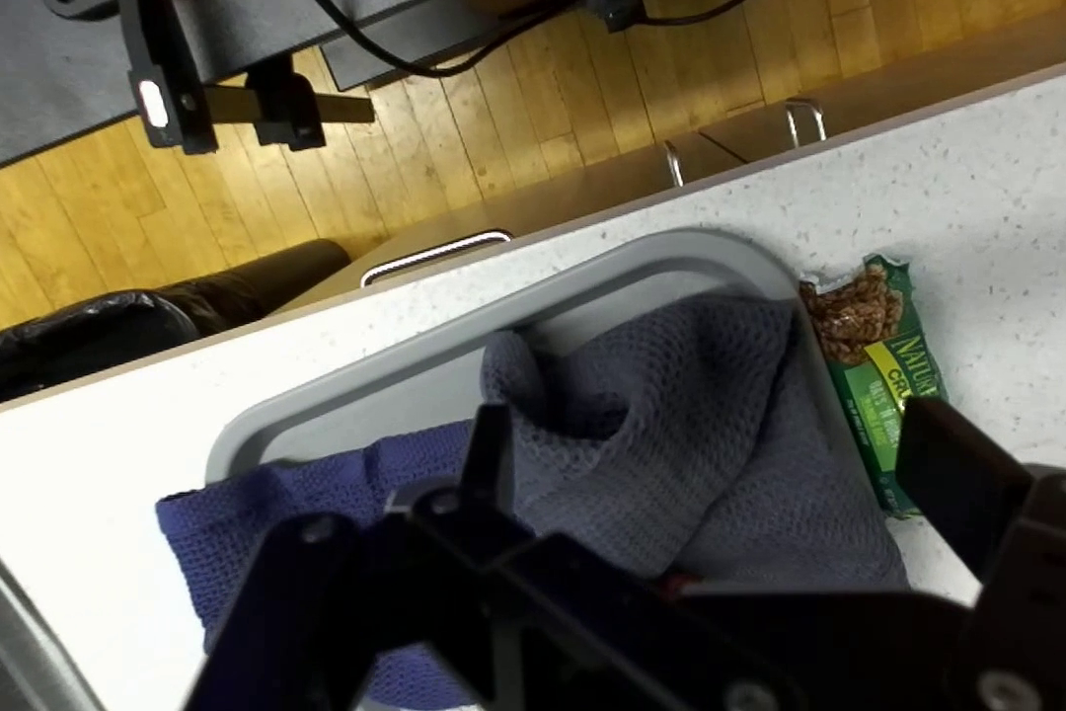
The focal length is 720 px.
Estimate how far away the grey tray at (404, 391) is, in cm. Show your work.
Actual size ≈ 27.6 cm
Edge pixels: (210, 454), (764, 251)
Size in the image = √((764 − 210)² + (454 − 251)²) = 590 px
Distance from the camera = focal length × actual size ÷ size in the image = 720 × 27.6 ÷ 590 = 33.7 cm
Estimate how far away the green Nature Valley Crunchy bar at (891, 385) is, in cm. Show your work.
Actual size ≈ 4.2 cm
Edge pixels: (841, 402), (938, 370)
Size in the image = √((938 − 841)² + (402 − 370)²) = 102 px
Distance from the camera = focal length × actual size ÷ size in the image = 720 × 4.2 ÷ 102 = 29.6 cm
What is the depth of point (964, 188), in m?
0.301
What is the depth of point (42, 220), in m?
1.268
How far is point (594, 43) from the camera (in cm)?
109.4
